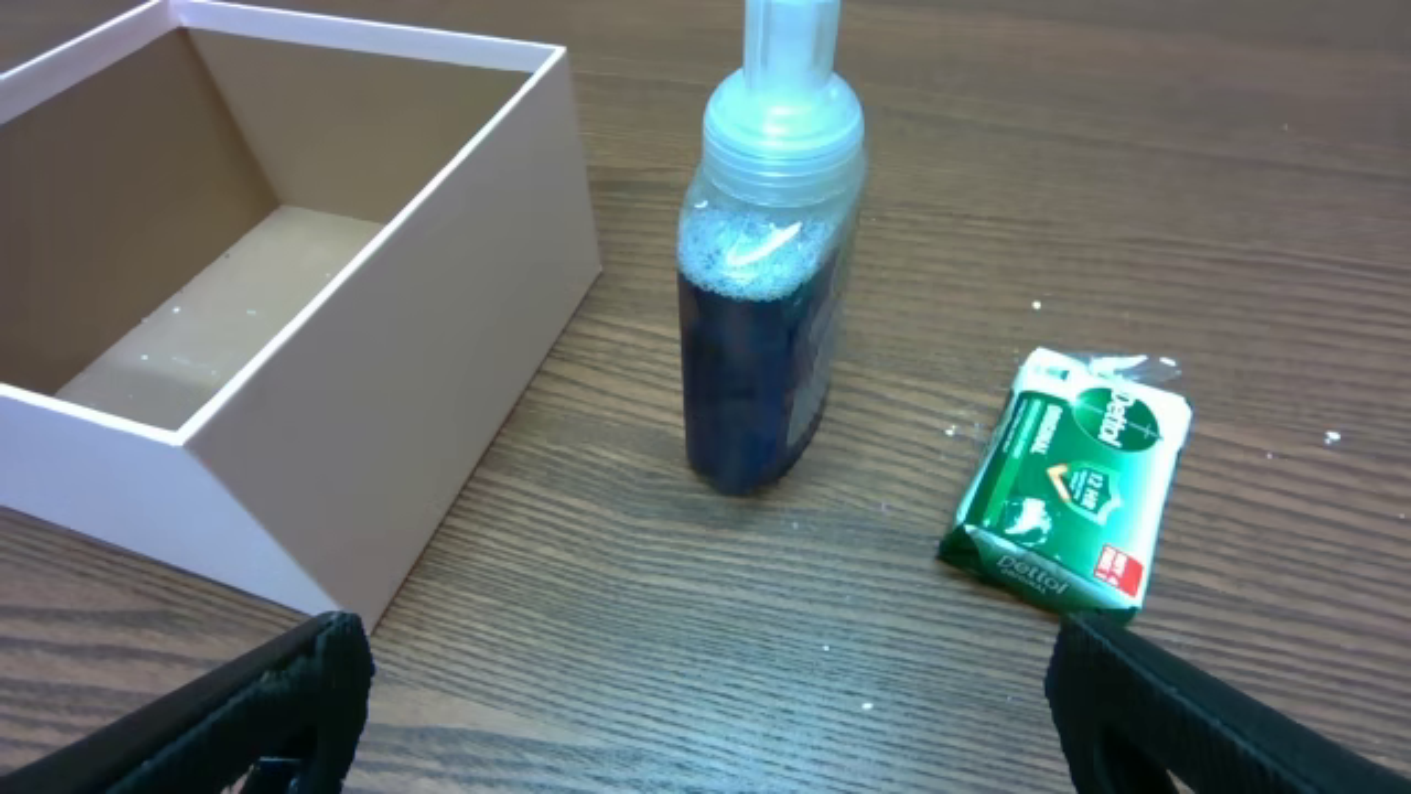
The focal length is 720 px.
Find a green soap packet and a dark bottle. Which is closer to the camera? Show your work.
Green soap packet: at (1074, 473), depth ≈ 22.4 cm
Dark bottle: at (761, 312), depth ≈ 17.8 cm
Comparison: 17.8 < 22.4
Closer: dark bottle
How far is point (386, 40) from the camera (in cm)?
27.8
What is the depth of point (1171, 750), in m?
0.069
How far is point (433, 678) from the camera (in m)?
0.215
